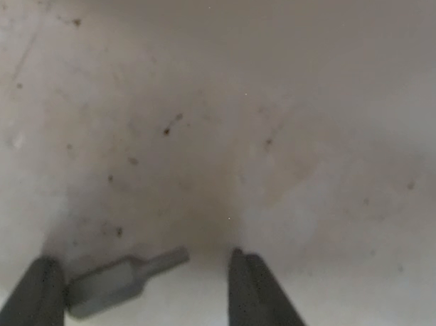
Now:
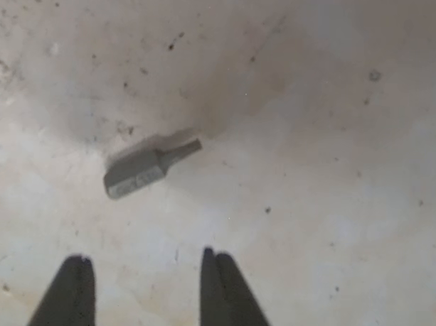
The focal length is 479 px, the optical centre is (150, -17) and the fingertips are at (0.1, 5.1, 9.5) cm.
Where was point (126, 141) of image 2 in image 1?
[114, 244]
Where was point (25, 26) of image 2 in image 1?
out of view
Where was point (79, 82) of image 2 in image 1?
[52, 177]
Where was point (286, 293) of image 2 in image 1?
out of view
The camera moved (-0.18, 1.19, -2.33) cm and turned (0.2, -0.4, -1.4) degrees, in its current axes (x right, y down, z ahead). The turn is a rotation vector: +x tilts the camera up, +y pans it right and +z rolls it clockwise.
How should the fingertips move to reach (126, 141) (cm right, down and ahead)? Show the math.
Match in image 1: (114, 244)
Lens distortion: small
With the camera's turn undone = (114, 244) rotated by (-0.2, 0.4, 1.4) degrees = (111, 245)
Parallax in y = 245 − 141 = 104 px
Pixels from centre = 245 − (-17) = 262 px
Depth = (focal length × move down − pixels from centre × move ahead) ÷ parallax = (479 × 1.19 − 262 × (-2.33)) ÷ 104 = (570.01 − (-610.46)) ÷ 104 = 1180.47 ÷ 104 = 11.4 cm
Right of the camera ≈ -0.6 cm
Down from the camera ≈ 3.5 cm
From the fingertips = (right, down, depth) − fingertips = (-0.6, 3.5, 11.4) − (0.1, 5.1, 9.5) = (-0.7, -1.6, 1.9) cm
Is that point where the fingertips would close? no
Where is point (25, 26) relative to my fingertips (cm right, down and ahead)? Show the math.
Match in image 1: out of view, so can't triangulate
Depth by eye ≈ 10.7 cm
Right of the camera = (x − centre x) × depth ÷ focal length = (25 − 150) × 10.7 ÷ 479 = -2.8 cm
Down from the camera = (y − centre y) × depth ÷ focal length = (26 − (-17)) × 10.7 ÷ 479 = 1.0 cm
From the fingertips = (right, down, depth) − fingertips = (-2.8, 1.0, 10.7) − (0.1, 5.1, 9.5) = (-2.9, -4.1, 1.2) cm
Is that point where the fingertips would close? no
